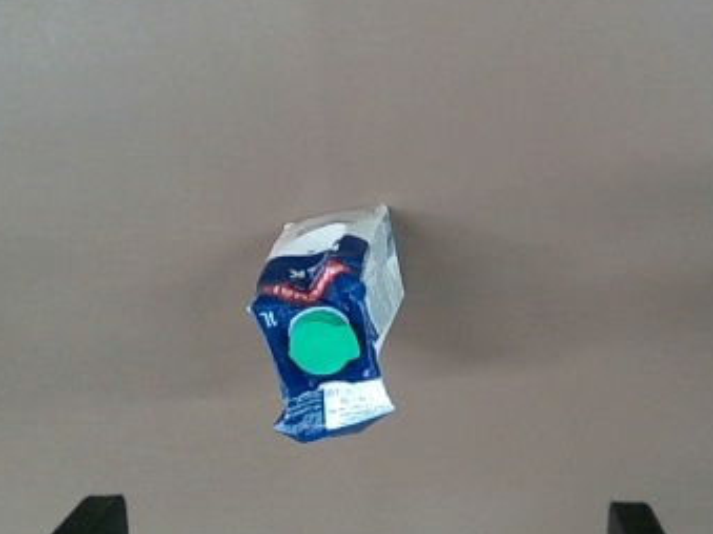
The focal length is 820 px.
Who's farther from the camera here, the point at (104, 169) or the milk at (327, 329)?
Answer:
point at (104, 169)
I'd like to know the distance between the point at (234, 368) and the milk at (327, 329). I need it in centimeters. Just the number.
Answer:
24.3
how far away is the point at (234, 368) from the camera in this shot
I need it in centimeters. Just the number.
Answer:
63.0
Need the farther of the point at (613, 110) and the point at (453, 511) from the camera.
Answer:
point at (453, 511)
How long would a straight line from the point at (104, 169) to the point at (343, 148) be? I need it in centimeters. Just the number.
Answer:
17.2
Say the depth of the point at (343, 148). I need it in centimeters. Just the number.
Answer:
57.3
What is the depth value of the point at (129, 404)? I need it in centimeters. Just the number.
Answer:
64.6
